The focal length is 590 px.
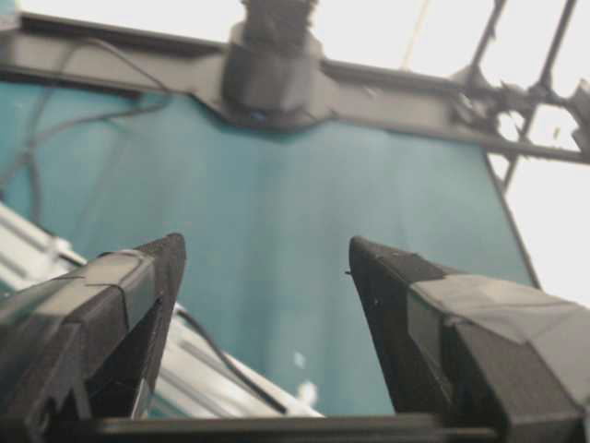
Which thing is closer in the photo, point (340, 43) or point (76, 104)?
point (76, 104)

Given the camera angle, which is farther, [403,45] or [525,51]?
[403,45]

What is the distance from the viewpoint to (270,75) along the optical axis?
72.2cm

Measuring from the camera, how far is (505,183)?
2.509 feet

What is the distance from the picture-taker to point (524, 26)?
0.87 metres

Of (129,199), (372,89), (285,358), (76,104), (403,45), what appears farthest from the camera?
(403,45)

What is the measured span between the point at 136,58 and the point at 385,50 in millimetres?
601

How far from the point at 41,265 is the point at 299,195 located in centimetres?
29.5

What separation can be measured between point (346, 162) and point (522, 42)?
369mm

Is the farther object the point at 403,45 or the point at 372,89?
the point at 403,45

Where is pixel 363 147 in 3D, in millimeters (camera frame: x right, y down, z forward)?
(106, -95, 773)

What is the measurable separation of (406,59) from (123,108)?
2.234 feet

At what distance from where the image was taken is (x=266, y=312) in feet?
1.74

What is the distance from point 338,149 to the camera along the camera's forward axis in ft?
2.49

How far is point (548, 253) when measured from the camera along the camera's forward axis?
66.6 cm

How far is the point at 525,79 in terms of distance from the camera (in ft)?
2.81

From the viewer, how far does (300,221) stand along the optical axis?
25.03 inches

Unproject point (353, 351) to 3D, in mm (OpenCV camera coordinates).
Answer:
(62, 114, 512)

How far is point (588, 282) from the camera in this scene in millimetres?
637

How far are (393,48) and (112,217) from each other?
84.5 cm

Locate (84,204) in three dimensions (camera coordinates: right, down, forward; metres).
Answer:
(-0.203, -0.016, 0.601)

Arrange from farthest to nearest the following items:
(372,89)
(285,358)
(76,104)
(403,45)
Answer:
(403,45) → (372,89) → (76,104) → (285,358)

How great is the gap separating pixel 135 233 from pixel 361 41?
828mm
